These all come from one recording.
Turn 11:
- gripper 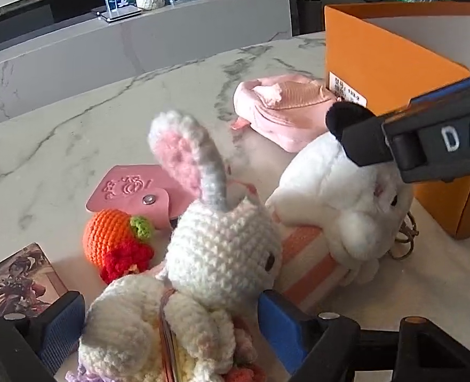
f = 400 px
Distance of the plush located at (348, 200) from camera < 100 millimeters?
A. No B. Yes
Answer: A. No
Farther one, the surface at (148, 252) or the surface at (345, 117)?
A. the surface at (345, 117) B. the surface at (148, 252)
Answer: B. the surface at (148, 252)
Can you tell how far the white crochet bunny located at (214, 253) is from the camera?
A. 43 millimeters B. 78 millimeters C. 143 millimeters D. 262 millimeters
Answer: C. 143 millimeters
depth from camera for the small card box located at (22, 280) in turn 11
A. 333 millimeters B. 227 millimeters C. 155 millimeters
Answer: B. 227 millimeters
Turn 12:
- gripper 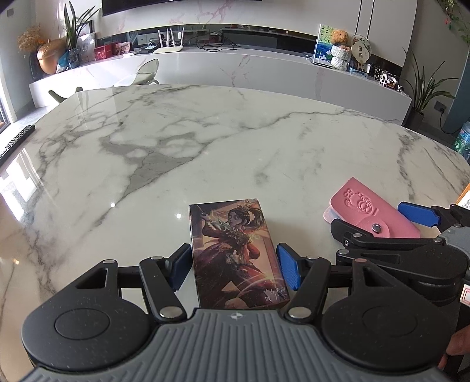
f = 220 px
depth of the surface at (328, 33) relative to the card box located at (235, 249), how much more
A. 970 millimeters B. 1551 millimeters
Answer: A. 970 millimeters
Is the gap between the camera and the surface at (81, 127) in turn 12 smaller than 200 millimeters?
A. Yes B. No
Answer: B. No
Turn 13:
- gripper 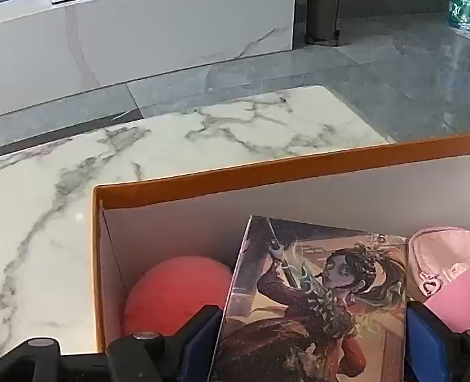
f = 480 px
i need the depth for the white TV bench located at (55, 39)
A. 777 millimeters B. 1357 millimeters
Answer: B. 1357 millimeters
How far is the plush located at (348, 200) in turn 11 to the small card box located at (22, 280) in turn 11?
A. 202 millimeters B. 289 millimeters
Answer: A. 202 millimeters
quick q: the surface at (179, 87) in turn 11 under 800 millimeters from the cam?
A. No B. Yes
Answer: B. Yes
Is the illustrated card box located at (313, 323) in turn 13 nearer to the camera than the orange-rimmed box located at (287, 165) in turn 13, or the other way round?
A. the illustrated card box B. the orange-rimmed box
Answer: A. the illustrated card box
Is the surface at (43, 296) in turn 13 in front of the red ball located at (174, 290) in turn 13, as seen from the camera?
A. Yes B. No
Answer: B. No
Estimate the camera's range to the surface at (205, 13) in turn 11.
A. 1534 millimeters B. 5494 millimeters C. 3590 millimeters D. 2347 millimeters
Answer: A. 1534 millimeters
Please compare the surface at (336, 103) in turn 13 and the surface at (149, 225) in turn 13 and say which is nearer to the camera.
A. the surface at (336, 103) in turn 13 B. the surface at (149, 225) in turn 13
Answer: B. the surface at (149, 225) in turn 13
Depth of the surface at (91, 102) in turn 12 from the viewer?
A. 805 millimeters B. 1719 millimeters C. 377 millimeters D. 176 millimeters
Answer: C. 377 millimeters
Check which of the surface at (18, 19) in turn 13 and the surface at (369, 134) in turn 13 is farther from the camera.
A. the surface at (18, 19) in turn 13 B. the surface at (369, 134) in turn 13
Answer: A. the surface at (18, 19) in turn 13
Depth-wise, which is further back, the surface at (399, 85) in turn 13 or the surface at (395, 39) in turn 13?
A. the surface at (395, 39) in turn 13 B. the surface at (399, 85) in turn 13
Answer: A. the surface at (395, 39) in turn 13
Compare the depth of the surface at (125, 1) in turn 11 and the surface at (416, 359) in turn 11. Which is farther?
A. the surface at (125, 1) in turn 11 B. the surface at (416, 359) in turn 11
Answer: A. the surface at (125, 1) in turn 11
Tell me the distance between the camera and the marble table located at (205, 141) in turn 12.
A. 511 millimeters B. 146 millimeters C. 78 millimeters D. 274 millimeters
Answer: D. 274 millimeters
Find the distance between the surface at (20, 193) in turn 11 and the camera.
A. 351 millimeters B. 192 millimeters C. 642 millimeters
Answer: A. 351 millimeters
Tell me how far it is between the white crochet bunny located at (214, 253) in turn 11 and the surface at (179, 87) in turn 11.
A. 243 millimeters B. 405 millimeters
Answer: B. 405 millimeters
